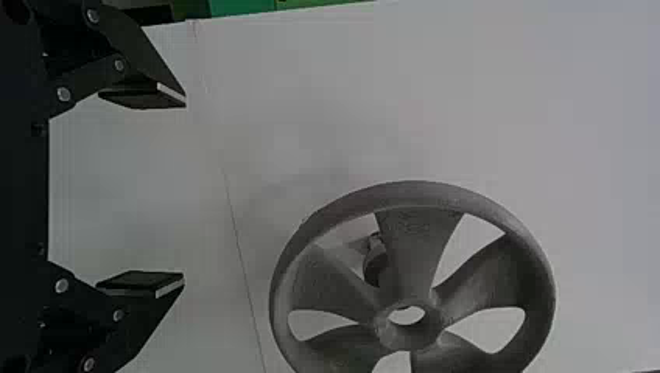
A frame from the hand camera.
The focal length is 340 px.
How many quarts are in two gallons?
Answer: 8 quarts
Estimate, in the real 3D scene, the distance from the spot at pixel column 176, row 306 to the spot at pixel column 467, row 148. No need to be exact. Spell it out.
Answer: forty-seven centimetres
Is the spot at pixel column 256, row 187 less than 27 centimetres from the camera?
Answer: nope
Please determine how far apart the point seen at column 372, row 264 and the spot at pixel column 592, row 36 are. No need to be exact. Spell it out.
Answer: thirty-nine centimetres
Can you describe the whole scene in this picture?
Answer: A grey spoked wheel, with broad blade-like spokes and a hole in its hub, sits on a plain pale surface. Two black gripper fingers reach in from the left side. A strip of green shows along the top edge.
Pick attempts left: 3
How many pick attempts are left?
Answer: 3 attempts
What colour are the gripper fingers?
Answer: Black
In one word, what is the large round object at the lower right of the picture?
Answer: Wheel
